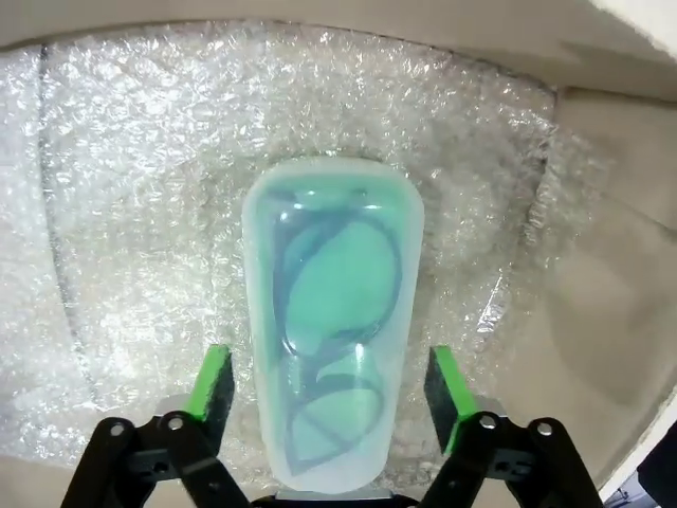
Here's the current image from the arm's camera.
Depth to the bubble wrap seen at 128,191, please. The camera is 13.5 cm from the bubble wrap seen at 128,191.
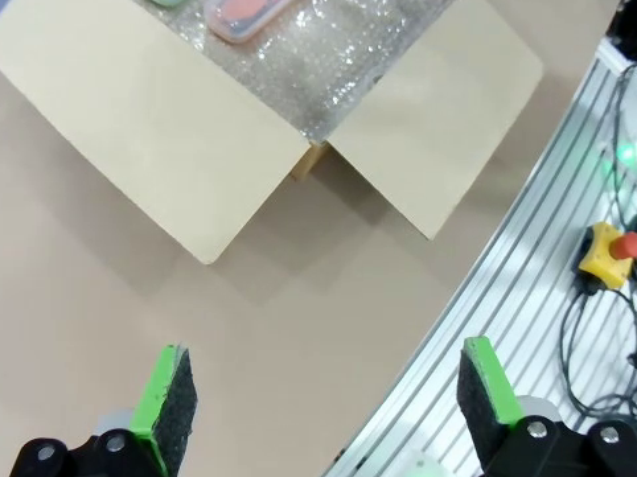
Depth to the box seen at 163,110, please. The camera is 37.1 cm from the box seen at 163,110.
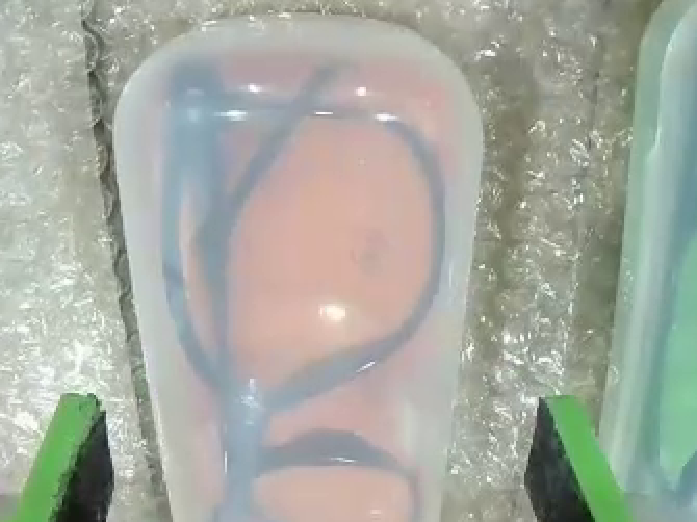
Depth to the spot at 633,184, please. The camera is 12.8 cm from the spot at 633,184.
